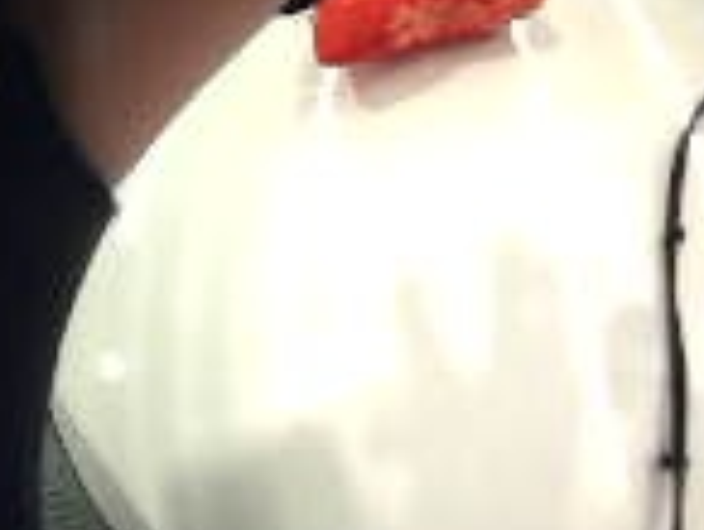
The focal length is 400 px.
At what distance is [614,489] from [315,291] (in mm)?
168

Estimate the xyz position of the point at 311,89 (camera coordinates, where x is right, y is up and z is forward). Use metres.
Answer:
(-0.035, 0.114, 0.254)

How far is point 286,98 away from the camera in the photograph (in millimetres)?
255

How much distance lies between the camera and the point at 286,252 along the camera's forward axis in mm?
209

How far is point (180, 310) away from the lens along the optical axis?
0.214m

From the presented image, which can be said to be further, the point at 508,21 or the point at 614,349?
the point at 508,21

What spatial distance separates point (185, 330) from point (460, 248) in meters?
0.152

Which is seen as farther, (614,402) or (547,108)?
(547,108)

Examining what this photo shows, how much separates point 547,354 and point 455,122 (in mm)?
140

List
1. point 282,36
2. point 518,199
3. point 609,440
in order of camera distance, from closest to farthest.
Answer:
point 609,440 < point 518,199 < point 282,36

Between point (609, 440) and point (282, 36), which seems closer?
point (609, 440)

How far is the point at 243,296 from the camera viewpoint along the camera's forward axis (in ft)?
0.675

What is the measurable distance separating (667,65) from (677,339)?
0.224 m

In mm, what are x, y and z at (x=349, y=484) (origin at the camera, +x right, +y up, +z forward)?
(-8, -94, 160)

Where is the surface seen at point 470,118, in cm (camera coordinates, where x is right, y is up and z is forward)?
(6.3, 8.7, 21.6)

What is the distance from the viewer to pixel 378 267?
193mm

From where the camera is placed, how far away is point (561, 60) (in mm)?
223

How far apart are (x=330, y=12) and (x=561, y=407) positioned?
0.772 ft

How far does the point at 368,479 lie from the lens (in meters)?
0.159

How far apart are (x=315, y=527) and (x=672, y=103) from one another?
0.332m

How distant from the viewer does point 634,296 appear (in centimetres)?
15.5

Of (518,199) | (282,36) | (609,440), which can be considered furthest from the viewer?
(282,36)

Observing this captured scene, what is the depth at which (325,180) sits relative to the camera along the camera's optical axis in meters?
0.220
